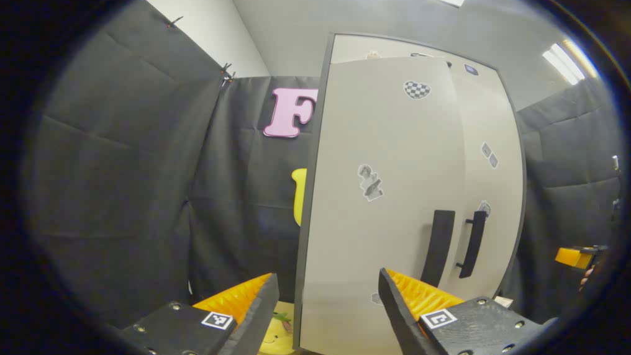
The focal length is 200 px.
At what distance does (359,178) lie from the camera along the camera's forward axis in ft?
1.148

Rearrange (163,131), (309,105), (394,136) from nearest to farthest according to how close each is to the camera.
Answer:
(394,136), (163,131), (309,105)

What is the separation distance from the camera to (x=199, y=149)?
36.66 inches

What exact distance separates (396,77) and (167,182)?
0.953 meters

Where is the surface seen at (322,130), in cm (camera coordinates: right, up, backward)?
(1.4, 10.6, -38.5)

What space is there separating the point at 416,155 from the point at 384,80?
19.6 centimetres

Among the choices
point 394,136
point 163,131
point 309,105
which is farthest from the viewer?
point 309,105

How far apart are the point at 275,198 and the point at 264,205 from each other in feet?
0.204

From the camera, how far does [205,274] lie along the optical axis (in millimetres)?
810

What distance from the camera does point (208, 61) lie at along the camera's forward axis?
2.846 feet

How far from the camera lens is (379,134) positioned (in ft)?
1.123

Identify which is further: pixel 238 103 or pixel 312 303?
pixel 238 103

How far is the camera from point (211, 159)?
0.935 m

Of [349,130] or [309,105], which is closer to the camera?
[349,130]

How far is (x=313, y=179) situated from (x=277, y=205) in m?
0.580

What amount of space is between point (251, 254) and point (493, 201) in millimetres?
991

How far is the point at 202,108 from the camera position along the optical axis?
36.04 inches

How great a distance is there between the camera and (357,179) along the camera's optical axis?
0.351 metres

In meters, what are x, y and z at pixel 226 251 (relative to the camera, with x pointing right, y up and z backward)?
(-0.450, -0.418, -0.864)

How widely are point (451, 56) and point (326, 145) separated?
0.510 m

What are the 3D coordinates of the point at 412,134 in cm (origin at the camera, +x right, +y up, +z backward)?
(17.3, 8.8, -31.6)

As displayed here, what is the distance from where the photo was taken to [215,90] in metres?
1.001

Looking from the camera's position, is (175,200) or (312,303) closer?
(312,303)
